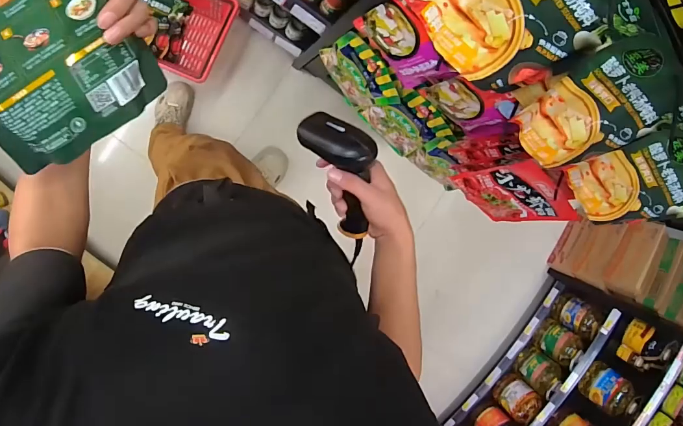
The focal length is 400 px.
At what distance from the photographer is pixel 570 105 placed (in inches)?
16.31

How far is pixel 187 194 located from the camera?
0.525 metres

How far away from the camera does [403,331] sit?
0.496 m

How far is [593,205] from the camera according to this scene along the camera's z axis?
0.540 metres

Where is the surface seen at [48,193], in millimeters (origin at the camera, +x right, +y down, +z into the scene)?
(-273, -10, 307)

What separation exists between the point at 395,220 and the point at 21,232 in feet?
1.375

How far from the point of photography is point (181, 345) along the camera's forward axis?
0.213m

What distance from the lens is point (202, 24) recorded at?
1128 mm

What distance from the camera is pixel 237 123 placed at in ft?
4.178

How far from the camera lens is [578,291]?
1550mm

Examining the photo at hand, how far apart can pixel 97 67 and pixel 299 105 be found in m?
1.094

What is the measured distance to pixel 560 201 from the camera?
63.0 cm

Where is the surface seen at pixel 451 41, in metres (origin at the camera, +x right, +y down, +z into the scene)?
(0.135, -0.186, 0.418)

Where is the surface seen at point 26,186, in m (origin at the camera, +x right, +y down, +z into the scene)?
(-0.298, -0.015, 0.298)
